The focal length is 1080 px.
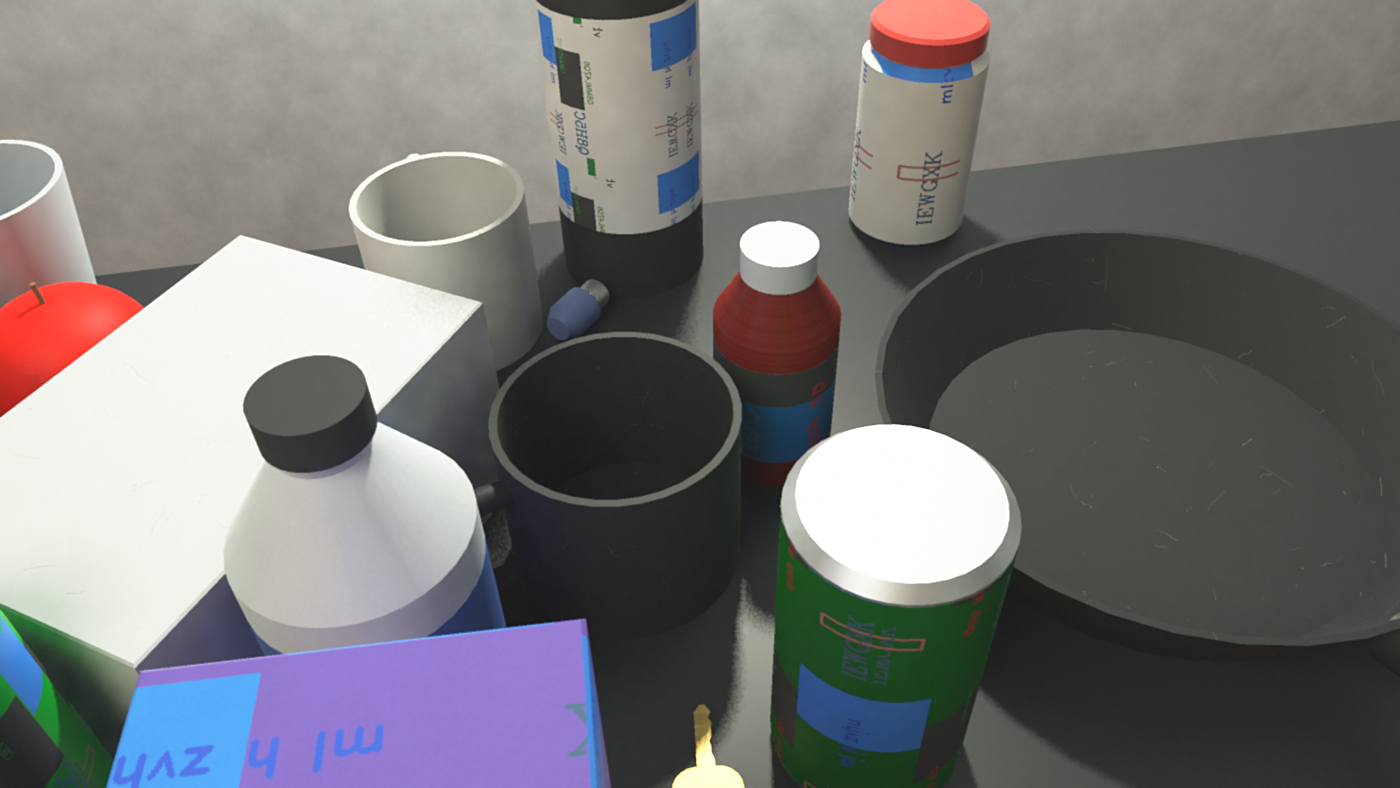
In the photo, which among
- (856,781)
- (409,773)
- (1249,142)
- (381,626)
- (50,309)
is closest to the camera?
(409,773)

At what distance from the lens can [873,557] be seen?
284mm

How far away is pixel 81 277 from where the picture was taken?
20.67 inches

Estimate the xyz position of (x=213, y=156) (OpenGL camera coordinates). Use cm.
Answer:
(-41.1, 20.1, -91.5)

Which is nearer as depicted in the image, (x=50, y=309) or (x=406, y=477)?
(x=406, y=477)

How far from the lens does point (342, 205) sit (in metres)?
0.968

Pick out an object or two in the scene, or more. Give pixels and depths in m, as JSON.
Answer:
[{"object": "mug", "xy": [462, 262], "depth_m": 0.480}, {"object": "plug", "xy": [577, 310], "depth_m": 0.532}]

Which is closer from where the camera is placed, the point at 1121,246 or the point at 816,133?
the point at 1121,246

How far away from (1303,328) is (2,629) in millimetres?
514

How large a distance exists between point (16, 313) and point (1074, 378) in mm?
467

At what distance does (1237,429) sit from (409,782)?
43.1 centimetres

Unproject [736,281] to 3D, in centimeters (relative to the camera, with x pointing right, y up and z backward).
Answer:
(1.4, 4.4, -42.5)

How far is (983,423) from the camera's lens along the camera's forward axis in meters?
0.488

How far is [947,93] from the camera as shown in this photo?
1.736 ft

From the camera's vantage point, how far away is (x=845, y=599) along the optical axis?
0.930 ft

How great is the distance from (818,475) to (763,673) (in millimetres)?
124

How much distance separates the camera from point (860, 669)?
300 millimetres

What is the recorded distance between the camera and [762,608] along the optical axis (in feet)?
1.380
